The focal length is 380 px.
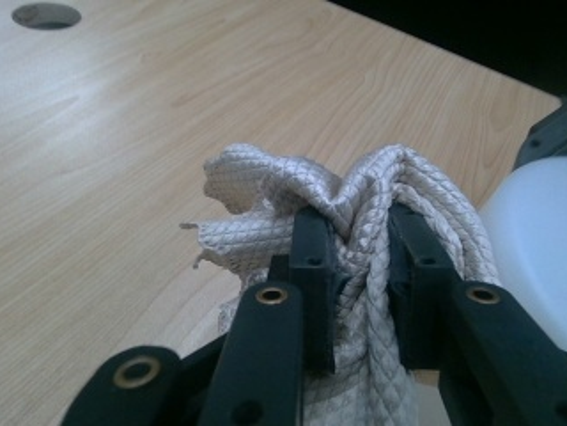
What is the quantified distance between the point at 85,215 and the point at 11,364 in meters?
0.078

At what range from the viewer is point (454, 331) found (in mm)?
62

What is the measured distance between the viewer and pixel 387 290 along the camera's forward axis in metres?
0.080

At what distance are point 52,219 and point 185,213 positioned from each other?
0.066m

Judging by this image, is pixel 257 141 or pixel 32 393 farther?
pixel 257 141

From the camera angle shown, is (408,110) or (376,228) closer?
(376,228)

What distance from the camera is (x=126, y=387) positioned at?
5.6 cm

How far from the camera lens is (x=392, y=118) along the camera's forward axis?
318mm

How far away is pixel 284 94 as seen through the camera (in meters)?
0.314

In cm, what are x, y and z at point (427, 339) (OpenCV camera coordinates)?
(2.7, 2.4, 7.1)

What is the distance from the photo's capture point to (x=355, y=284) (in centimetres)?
8.3

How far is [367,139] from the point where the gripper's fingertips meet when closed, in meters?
0.198

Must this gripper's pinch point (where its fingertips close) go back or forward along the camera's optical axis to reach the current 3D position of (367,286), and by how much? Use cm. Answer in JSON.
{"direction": "back", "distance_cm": 2.9}

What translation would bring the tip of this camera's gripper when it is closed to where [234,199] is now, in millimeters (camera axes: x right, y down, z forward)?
(-35, -11, 12)

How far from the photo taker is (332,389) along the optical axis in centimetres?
7.6

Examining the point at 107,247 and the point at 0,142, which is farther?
the point at 0,142

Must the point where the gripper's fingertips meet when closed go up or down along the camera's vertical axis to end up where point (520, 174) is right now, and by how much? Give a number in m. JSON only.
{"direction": "up", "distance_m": 0.017}

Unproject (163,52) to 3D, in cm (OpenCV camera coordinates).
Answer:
(-9.9, -13.4, 32.7)

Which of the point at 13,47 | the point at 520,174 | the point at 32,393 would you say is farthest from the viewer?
the point at 13,47

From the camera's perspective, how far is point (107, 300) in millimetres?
185

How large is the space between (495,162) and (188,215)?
0.796 ft

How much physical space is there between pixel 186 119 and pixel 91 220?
0.332ft

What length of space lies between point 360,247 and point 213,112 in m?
0.227

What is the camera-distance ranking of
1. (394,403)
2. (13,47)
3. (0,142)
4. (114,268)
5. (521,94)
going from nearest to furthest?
(394,403) → (114,268) → (0,142) → (13,47) → (521,94)

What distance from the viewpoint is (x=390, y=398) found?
7.1 cm

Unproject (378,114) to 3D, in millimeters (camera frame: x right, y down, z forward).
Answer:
(80, -83, 318)

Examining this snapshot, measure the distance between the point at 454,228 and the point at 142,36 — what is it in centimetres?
33.5
